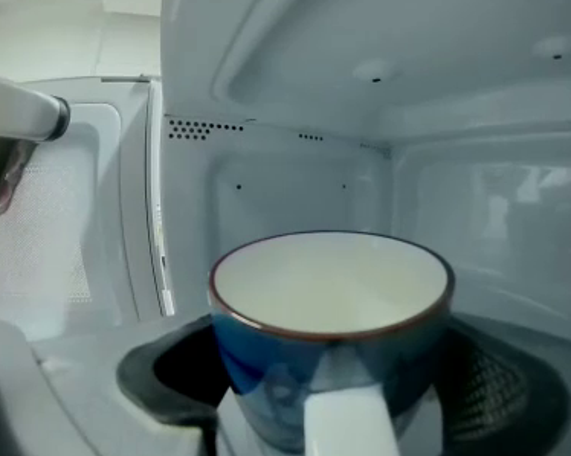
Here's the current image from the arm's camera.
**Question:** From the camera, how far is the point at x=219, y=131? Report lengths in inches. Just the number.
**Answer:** 7.7

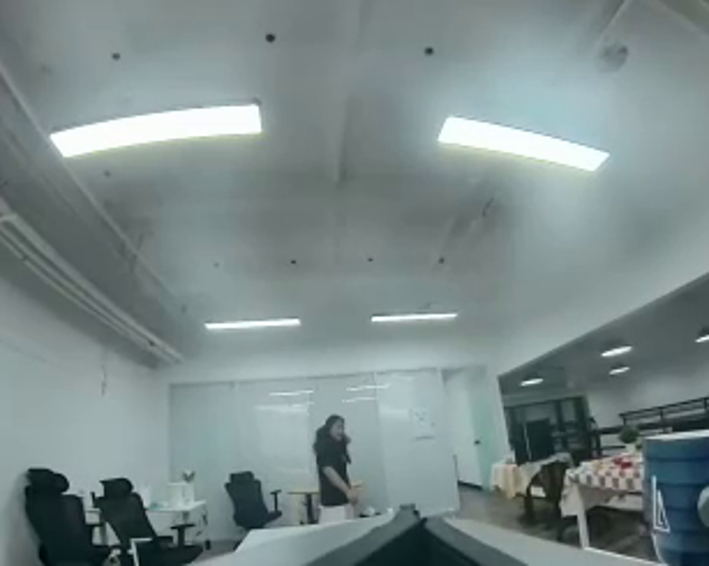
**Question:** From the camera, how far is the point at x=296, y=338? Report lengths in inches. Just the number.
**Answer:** 234.1

